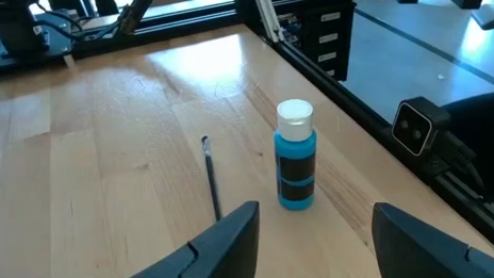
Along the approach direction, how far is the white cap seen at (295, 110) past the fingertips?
approx. 156 mm
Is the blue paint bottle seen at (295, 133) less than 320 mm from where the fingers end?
yes
